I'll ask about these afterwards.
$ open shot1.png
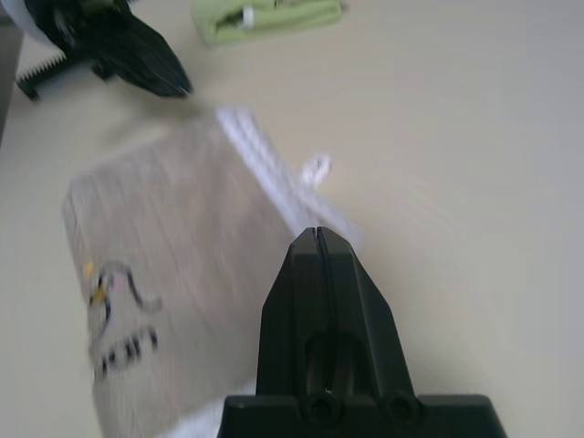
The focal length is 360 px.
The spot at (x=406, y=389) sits 6.9 cm from the camera.
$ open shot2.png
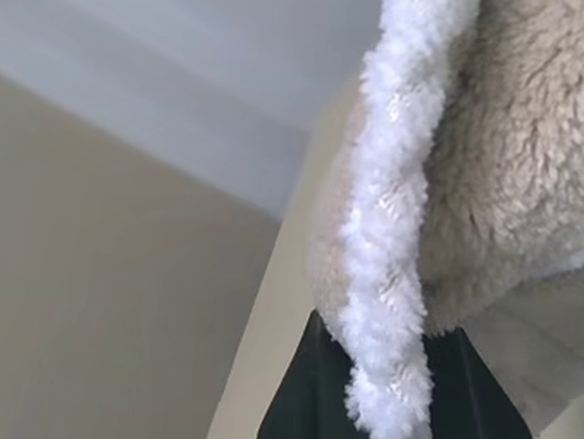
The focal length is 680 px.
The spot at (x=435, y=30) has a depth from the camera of 8.8 cm.
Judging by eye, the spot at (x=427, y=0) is 8.9 cm from the camera.
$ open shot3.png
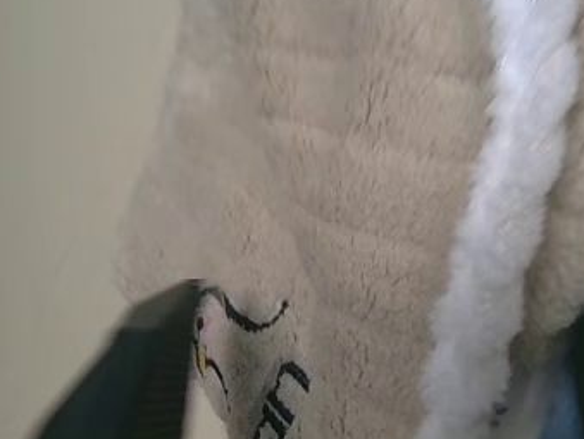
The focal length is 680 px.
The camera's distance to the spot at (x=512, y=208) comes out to 9.4 cm.
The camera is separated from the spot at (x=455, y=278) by 9.5 cm.
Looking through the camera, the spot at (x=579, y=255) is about 9.9 cm away.
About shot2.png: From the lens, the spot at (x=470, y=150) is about 9.7 cm away.
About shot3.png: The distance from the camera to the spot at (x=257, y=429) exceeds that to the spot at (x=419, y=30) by 2.6 cm.
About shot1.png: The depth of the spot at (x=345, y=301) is 8.7 cm.
